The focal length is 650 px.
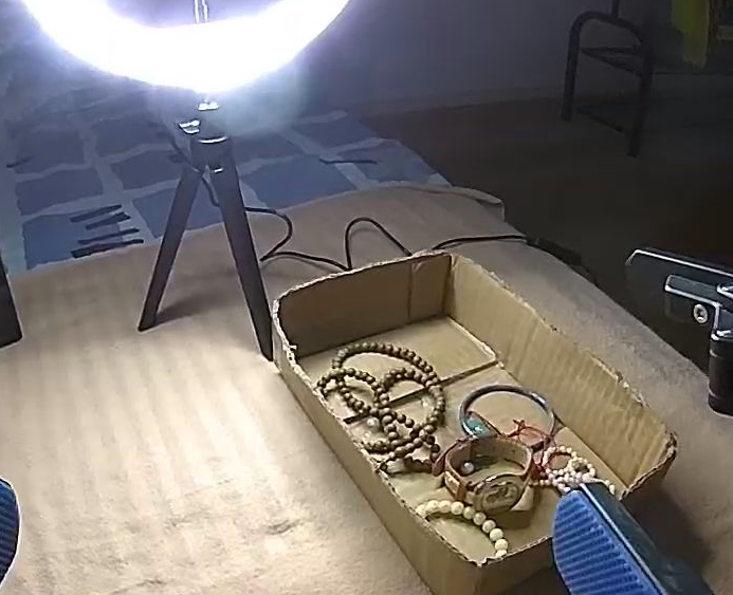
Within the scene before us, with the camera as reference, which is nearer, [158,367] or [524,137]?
[158,367]

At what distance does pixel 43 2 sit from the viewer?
358 mm

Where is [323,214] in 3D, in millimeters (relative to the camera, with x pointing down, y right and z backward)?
(-93, -47, -716)

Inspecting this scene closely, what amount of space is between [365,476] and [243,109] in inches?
32.89

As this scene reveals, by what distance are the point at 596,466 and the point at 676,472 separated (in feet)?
0.23

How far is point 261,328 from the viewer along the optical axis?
0.51 metres

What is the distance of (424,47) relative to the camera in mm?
1894

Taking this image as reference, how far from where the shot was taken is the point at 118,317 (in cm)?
54.5

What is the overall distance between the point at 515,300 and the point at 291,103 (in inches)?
29.39

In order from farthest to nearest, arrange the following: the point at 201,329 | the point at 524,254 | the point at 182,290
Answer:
1. the point at 524,254
2. the point at 182,290
3. the point at 201,329

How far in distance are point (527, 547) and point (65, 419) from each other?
1.098 ft

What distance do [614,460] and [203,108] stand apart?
1.260 ft

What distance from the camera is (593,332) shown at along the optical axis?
1.816 ft

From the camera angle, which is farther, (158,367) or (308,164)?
(308,164)

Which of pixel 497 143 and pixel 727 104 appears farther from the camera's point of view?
pixel 727 104

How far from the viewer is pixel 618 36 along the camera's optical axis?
1.92m

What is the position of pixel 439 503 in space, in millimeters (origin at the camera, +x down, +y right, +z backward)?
(125, 46, -381)

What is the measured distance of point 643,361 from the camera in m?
0.52

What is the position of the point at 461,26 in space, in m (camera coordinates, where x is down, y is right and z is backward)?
(-0.840, 0.316, -1.900)

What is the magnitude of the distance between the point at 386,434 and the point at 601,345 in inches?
8.85

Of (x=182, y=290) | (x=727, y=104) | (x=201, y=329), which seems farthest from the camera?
(x=727, y=104)

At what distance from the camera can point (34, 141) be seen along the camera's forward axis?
3.096 feet

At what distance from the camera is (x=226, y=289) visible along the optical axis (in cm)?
59.3
